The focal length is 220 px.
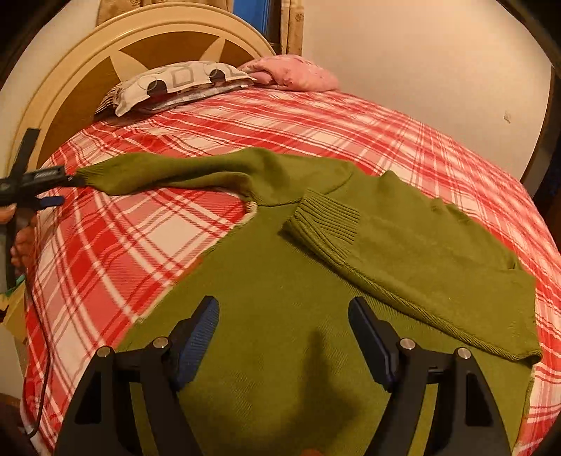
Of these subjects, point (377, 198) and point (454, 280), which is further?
point (377, 198)

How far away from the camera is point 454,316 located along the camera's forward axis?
0.143 m

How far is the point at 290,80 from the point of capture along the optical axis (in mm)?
792

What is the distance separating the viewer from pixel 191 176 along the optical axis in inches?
9.69

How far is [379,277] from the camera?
6.69 inches

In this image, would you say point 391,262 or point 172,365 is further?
point 391,262

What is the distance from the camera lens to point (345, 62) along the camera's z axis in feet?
3.978

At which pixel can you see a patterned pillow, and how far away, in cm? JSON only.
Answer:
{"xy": [175, 84], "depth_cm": 50.5}

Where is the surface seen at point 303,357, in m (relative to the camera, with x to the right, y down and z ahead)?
(0.013, 0.075, 0.125)

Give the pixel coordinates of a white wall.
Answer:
(438,77)

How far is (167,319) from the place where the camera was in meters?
0.130

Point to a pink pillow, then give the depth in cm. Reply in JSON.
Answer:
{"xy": [295, 74], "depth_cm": 80.6}

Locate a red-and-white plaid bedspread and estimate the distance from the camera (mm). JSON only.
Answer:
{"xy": [140, 246], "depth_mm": 177}

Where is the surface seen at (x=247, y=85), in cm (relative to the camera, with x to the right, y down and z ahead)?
(-15.8, -68.9, 76.1)

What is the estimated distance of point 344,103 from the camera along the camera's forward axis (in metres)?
0.734

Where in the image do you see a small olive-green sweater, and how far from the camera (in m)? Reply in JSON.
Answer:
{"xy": [281, 281], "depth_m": 0.164}

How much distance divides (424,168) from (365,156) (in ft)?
0.521

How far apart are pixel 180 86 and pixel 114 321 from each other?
735 millimetres

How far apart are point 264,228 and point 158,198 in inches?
5.62

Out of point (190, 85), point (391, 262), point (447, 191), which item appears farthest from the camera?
point (190, 85)

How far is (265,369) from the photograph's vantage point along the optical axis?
117 mm

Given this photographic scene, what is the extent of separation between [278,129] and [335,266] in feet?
1.129
